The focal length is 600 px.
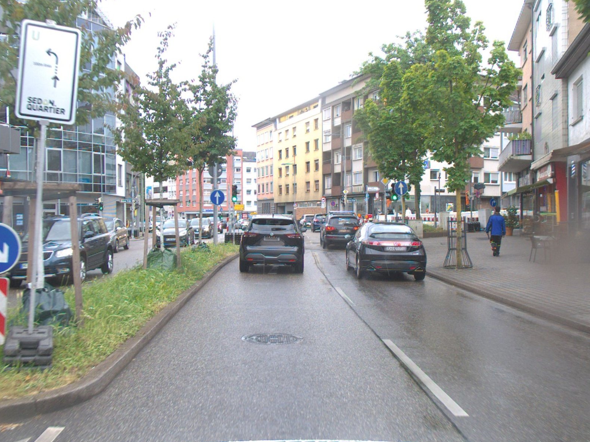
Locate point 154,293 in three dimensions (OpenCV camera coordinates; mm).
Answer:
(-2317, 1136, 9853)

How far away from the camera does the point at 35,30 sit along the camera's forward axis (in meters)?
5.27

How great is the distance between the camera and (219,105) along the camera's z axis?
63.9 ft

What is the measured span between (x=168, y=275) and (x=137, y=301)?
326 centimetres

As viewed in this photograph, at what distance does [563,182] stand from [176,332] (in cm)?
2544

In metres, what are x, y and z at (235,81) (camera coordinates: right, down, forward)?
(-2.00, -4.49, 20.20)

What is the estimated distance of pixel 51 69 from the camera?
537 centimetres

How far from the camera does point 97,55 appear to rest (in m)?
6.73

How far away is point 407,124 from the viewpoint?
1129 inches

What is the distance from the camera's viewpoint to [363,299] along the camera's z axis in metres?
11.5

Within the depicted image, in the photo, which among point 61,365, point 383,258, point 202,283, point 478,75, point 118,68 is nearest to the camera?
point 61,365

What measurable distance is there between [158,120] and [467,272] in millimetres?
8890

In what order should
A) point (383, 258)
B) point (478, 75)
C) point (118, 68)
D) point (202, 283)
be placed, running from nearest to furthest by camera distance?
point (118, 68) < point (202, 283) < point (383, 258) < point (478, 75)

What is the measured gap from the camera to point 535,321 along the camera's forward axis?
9.35 metres

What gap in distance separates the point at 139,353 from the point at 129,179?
5474 centimetres

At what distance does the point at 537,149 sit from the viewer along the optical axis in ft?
109

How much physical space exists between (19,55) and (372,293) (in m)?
8.27

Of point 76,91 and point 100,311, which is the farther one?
point 100,311

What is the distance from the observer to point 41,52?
17.4ft

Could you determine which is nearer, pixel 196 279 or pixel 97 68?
pixel 97 68

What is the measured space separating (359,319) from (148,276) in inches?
162

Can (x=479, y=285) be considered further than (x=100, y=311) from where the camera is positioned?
Yes

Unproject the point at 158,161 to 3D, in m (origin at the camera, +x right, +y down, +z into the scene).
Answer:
(-3.03, -1.26, 13.31)
